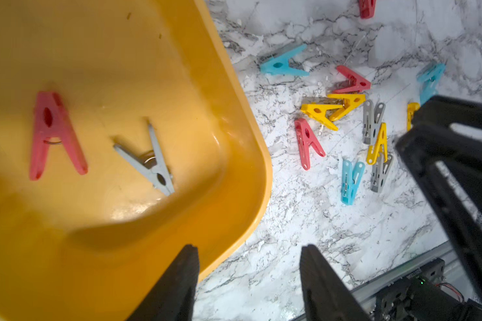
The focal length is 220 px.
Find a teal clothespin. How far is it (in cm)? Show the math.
Location: (352, 177)
Edges: (348, 204), (353, 168)
Apparent size = sqrt((353 - 348)**2 + (204 - 168)**2) = 36 px
Real size ~ 4.5 cm
Distance from the camera = focal length * real size / apparent size = 220 * 4.5 / 36 = 27.5 cm
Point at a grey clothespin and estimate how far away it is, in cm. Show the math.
Location: (372, 116)
Edges: (366, 143), (373, 109)
Apparent size = sqrt((373 - 366)**2 + (143 - 109)**2) = 35 px
Real size ~ 4.3 cm
Distance from the camera = focal length * real size / apparent size = 220 * 4.3 / 35 = 27.0 cm
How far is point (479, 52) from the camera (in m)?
0.394
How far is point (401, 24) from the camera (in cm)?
29.0
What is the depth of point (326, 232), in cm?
28.3
